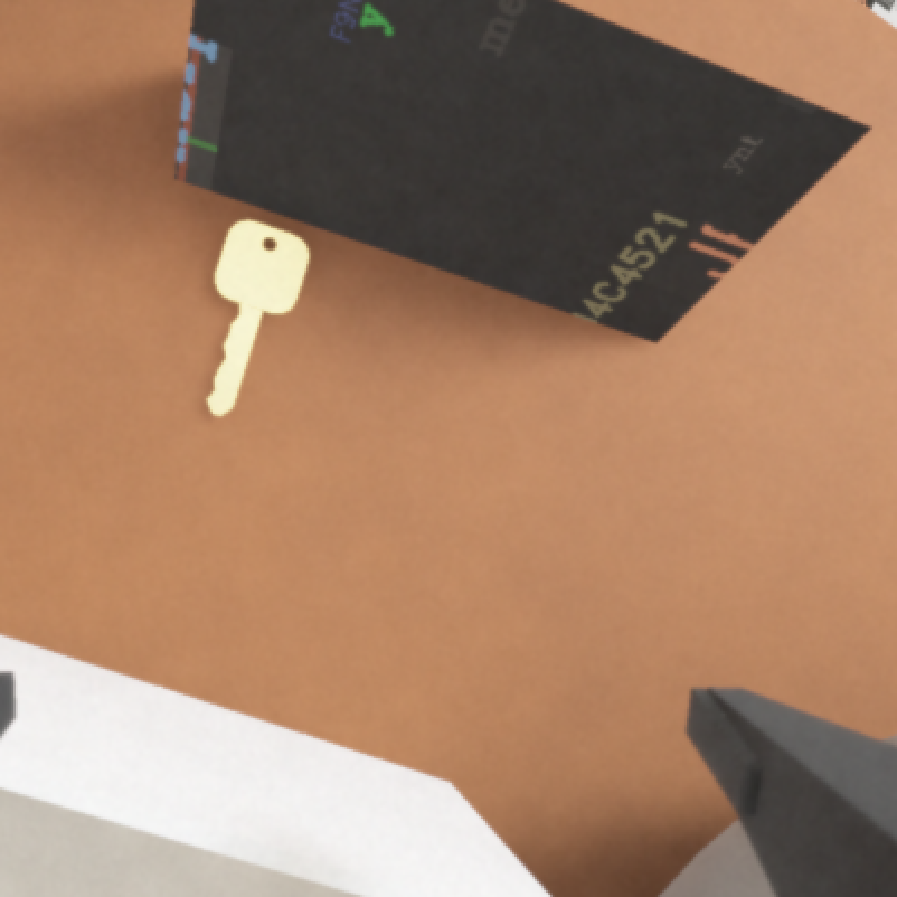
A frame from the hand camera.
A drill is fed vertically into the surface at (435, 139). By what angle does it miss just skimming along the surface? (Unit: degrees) 21 degrees.
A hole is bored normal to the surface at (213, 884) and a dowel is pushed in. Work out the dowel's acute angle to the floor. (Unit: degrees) 90 degrees.
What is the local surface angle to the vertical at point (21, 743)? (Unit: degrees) 0 degrees.
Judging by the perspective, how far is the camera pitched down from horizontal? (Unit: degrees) 76 degrees.
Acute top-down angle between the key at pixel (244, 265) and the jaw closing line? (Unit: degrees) 75 degrees.
